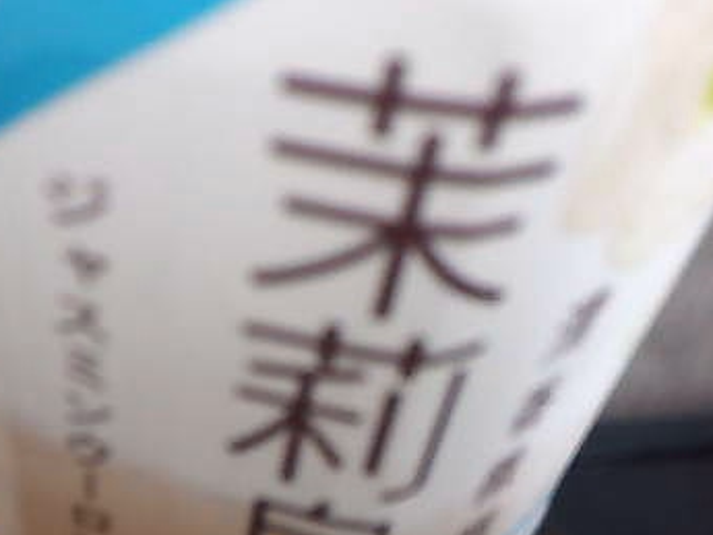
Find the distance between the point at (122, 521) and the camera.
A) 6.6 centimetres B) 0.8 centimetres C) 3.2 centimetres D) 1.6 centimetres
A
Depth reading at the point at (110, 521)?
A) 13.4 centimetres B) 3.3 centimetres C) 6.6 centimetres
C
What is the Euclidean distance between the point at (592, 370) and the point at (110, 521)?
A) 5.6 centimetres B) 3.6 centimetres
B
